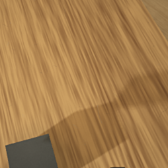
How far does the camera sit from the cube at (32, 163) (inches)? Around 5.6 inches.
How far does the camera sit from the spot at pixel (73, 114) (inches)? Around 8.0 inches.
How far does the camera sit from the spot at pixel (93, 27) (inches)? Around 10.3 inches.
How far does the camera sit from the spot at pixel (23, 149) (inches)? Around 5.7 inches.
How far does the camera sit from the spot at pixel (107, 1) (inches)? Around 11.1 inches.
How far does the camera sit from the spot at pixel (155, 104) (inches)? Around 8.7 inches.
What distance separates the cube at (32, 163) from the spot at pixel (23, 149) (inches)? approx 0.5 inches
